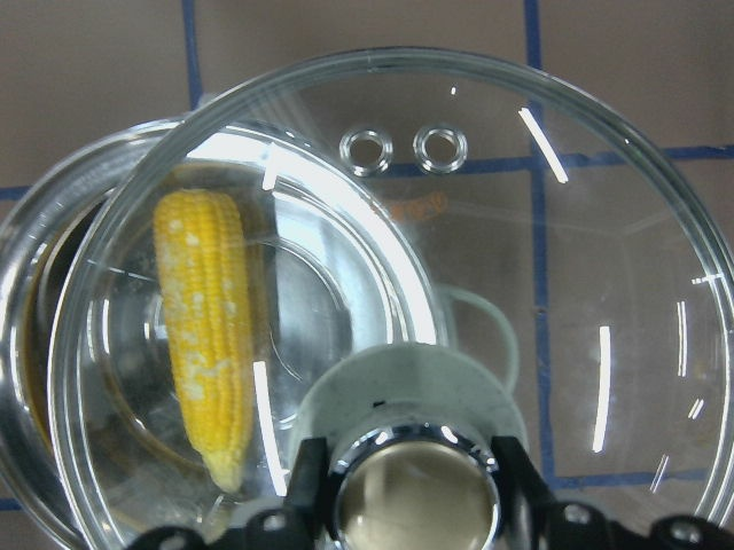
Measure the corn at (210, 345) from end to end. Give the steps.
True size ~ 17.1 cm
Endpoints: (193, 190), (227, 492)
Size in the image = sqrt((227 - 193)**2 + (492 - 190)**2) = 304 px
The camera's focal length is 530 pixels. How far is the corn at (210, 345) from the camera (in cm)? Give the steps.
Depth = focal length * true size / size in the image = 530 * 17.1 / 304 = 29.8 cm
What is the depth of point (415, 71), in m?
0.184
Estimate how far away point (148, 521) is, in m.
0.210
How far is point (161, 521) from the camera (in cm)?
23.7
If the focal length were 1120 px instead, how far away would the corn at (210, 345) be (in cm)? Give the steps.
Depth = focal length * true size / size in the image = 1120 * 17.1 / 304 = 63.0 cm
